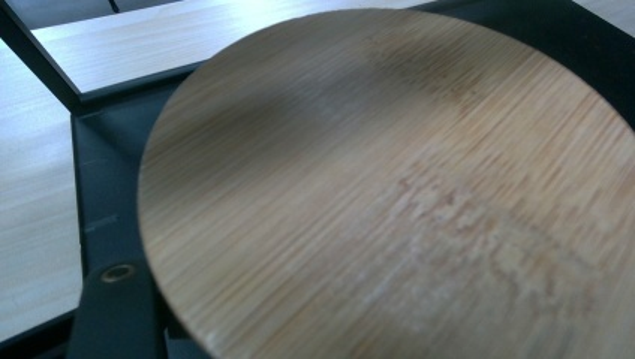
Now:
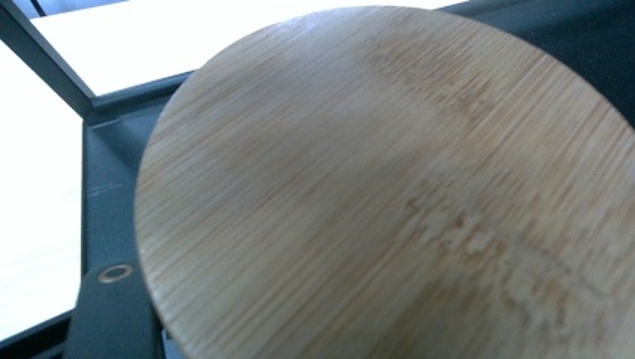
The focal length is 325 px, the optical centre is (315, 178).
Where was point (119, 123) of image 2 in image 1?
[103, 114]
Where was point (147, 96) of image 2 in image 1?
[127, 92]
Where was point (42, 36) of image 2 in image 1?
[39, 43]
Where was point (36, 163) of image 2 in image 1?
[31, 151]
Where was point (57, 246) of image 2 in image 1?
[56, 212]
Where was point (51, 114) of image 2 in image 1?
[41, 111]
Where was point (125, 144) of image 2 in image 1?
[110, 130]
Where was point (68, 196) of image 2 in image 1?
[62, 175]
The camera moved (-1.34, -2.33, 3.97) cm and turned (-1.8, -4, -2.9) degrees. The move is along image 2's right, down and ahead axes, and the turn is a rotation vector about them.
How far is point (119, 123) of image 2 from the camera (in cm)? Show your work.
In image 1: (103, 114)
Lens distortion: small
With the camera's turn undone = (103, 114) rotated by (1.8, 4, 2.9) degrees = (136, 96)
Shift in y = 96 - 123 = -27 px
Pixels from centre = 96 - 178 = -82 px
Depth = (focal length × move down - pixels from centre × move ahead) / shift = (325 × (-2.33) - (-82) × 3.97) / (-27) = (-757.25 - (-325.54)) / (-27) = -431.71 / (-27) = 16.0 cm
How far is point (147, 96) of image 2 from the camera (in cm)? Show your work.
In image 1: (127, 92)
Lens distortion: small
With the camera's turn undone = (127, 92) rotated by (1.8, 4, 2.9) degrees = (159, 76)
Shift in y = 76 - 96 = -20 px
Pixels from centre = 76 - 178 = -102 px
Depth = (focal length × move down - pixels from centre × move ahead) / shift = (325 × (-2.33) - (-102) × 3.97) / (-20) = (-757.25 - (-404.94)) / (-20) = -352.31 / (-20) = 17.6 cm
